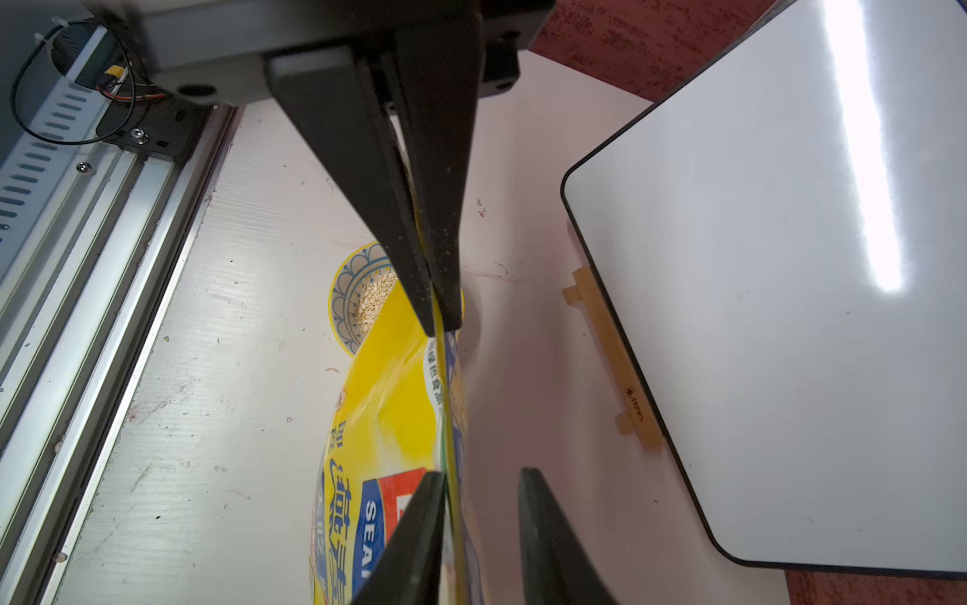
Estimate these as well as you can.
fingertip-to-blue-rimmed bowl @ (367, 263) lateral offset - Left by 4 inches.
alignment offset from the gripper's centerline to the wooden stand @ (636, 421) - Right by 7 inches; down by 7 inches.
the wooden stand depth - 14 inches.
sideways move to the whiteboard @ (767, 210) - Right by 10 inches.
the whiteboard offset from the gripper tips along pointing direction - 9 inches.
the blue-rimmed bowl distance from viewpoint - 13 inches.
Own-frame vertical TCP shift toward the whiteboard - Up.
